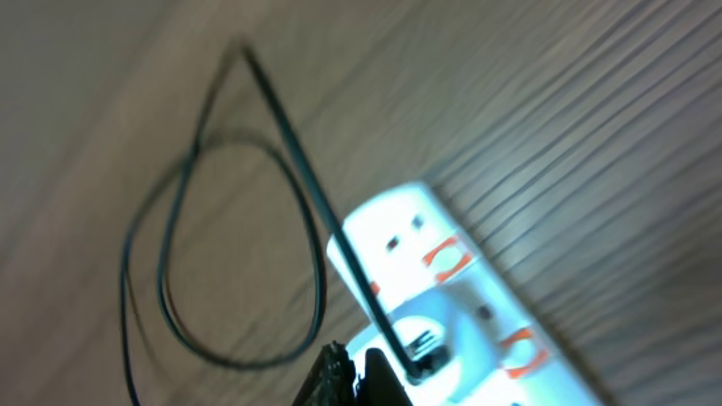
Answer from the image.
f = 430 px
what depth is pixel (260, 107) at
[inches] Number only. 11.8
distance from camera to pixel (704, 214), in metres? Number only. 0.182
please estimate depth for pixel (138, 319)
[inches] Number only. 13.8
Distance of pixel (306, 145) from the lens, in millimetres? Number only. 280
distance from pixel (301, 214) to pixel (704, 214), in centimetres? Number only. 21.1
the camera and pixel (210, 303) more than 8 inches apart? yes
